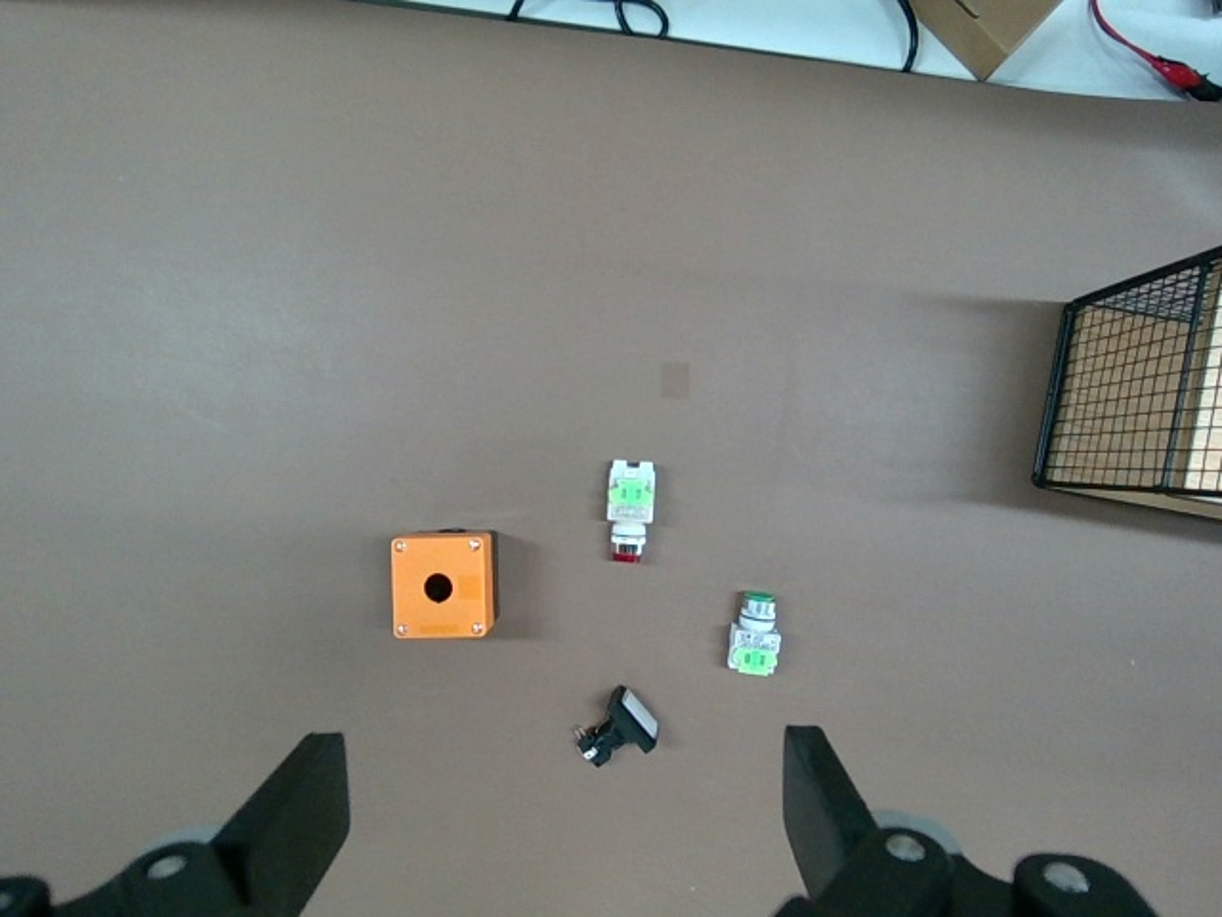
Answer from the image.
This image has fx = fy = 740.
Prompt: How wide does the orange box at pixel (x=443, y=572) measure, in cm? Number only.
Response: 7.9

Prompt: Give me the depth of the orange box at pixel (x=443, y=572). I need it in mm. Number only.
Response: 563

